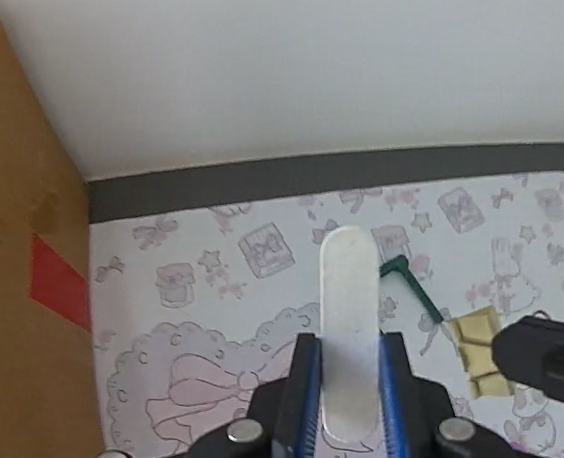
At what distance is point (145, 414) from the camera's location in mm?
298

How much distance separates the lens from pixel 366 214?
37.7cm

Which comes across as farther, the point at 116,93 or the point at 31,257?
the point at 116,93

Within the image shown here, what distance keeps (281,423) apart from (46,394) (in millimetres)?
207

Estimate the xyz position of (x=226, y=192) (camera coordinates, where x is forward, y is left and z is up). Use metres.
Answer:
(0.384, 0.049, 0.032)

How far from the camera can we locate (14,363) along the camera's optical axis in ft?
0.640

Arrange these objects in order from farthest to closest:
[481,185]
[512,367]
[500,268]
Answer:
[481,185] → [500,268] → [512,367]

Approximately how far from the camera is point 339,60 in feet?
1.005

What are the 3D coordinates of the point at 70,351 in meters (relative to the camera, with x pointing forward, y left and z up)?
(0.272, 0.149, -0.082)

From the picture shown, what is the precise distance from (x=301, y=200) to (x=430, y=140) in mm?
148

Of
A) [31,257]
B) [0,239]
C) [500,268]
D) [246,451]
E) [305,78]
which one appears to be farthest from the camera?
[500,268]

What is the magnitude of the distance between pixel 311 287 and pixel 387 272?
0.206 feet

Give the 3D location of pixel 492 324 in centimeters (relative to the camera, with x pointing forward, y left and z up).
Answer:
(13.4, -7.0, -3.3)

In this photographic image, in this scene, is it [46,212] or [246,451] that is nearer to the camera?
[246,451]

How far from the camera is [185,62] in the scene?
0.941ft

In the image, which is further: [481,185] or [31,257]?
[481,185]

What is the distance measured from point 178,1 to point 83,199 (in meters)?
0.197

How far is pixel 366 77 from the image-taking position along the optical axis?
32.5 cm

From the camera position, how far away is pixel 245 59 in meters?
0.294

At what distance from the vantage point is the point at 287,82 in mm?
322

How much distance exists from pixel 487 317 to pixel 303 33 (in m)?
0.224

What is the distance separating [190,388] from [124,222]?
153mm

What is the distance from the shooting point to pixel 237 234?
0.366 m
